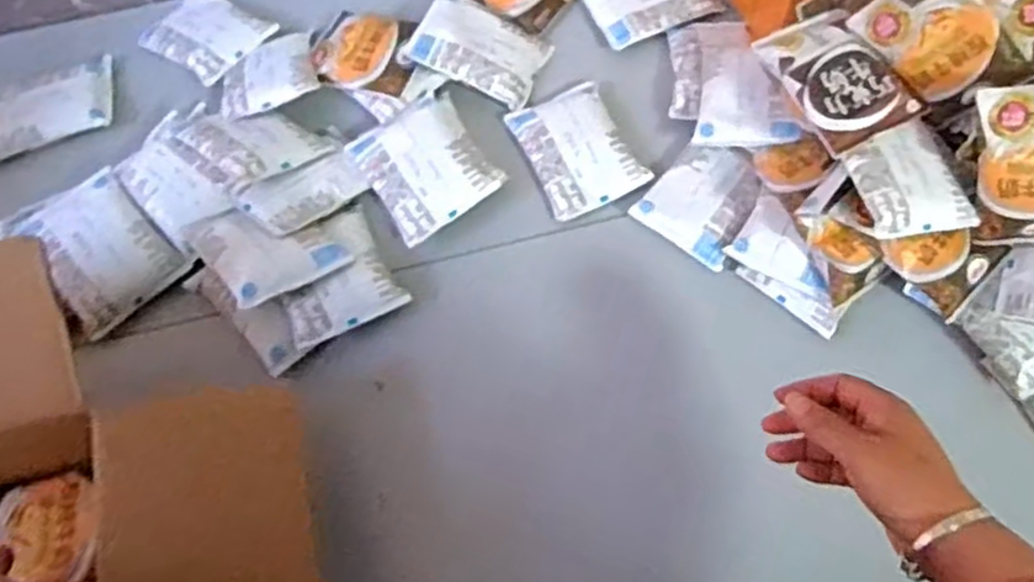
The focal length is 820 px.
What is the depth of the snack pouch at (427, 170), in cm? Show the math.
Opposite edges: (392, 118), (460, 217)
Real size ~ 11.3 cm
Size in the image = sqrt((460 - 392)**2 + (217 - 118)**2) = 120 px
Distance from the camera = focal length * real size / size in the image = 820 * 11.3 / 120 = 77.2 cm
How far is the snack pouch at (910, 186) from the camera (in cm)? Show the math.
Opposite edges: (913, 117), (961, 230)
Real size ~ 10.2 cm
Size in the image = sqrt((961 - 913)**2 + (230 - 117)**2) = 123 px
Distance from the camera = focal length * real size / size in the image = 820 * 10.2 / 123 = 68.0 cm
